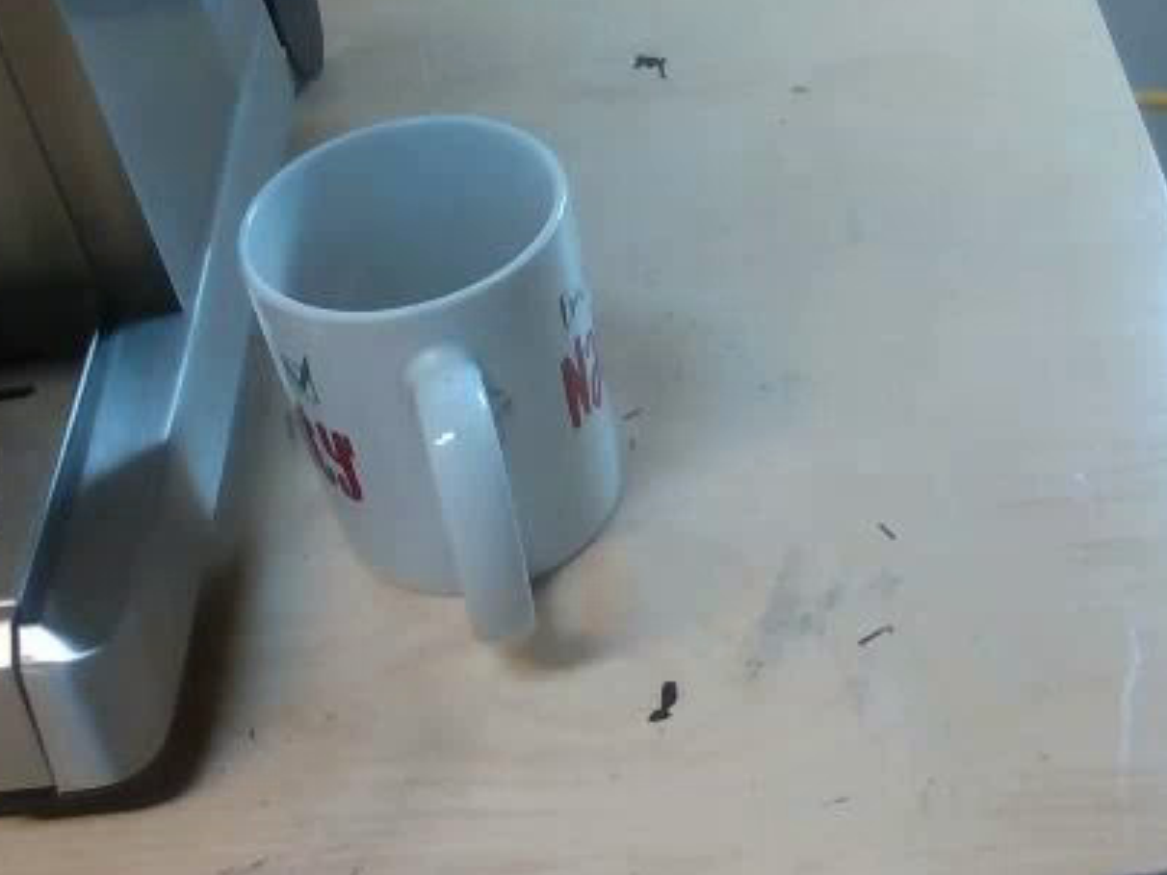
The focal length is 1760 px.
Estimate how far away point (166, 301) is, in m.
0.479
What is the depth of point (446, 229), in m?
0.463
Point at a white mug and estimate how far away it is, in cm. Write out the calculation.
Location: (414, 278)
Edge pixels: (384, 126), (491, 641)
Span in pixels = √((491 - 384)² + (641 - 126)²) = 526 px
Real span ≈ 13.7 cm
Depth = focal length · real span / span in pixels = 1760 · 13.7 / 526 = 45.8 cm
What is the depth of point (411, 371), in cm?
40.7
